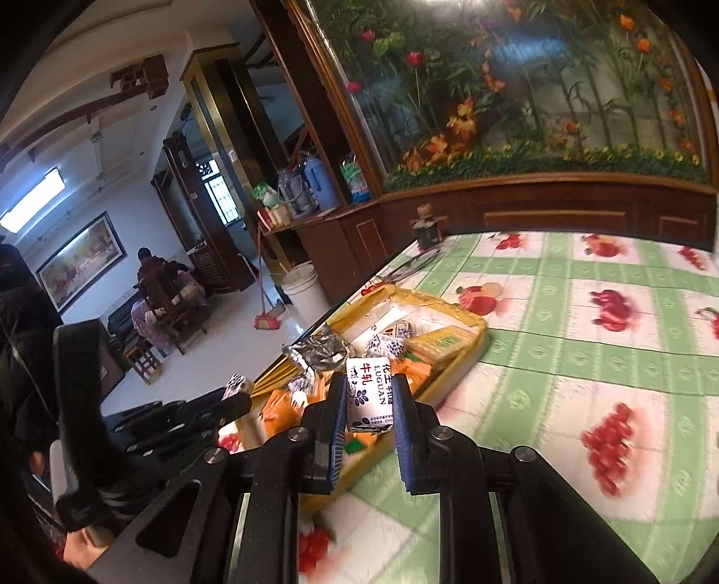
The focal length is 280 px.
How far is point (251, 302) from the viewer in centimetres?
303.9

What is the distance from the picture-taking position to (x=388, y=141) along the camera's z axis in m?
1.26

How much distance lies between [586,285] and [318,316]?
190.1 centimetres

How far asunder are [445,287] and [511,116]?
982 mm

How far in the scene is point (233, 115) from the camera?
1580 millimetres

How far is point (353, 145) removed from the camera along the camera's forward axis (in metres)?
1.28

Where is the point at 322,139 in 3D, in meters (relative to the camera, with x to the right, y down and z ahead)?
(-0.257, -0.977, 1.365)

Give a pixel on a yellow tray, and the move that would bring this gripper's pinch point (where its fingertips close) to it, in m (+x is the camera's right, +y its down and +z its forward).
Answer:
(468,355), offset (0.104, 0.012, 0.143)

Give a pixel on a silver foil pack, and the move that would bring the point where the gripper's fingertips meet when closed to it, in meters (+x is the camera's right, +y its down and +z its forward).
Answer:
[315, 348], offset (-0.064, 0.012, 0.202)

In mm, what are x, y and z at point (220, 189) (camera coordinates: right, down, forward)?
(-2836, -2320, 4463)

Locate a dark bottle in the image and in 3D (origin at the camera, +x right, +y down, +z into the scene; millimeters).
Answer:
(427, 229), at (131, -173, 574)

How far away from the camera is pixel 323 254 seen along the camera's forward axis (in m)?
1.72

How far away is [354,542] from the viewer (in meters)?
0.17

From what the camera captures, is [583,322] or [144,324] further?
[144,324]

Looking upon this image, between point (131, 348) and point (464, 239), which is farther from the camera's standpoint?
point (131, 348)

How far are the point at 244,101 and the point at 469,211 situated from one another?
1.98 m

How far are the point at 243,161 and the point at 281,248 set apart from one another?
0.79 meters

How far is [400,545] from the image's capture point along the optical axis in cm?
16.2

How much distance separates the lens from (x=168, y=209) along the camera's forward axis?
11.875 feet

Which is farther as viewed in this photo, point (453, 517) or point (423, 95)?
point (423, 95)
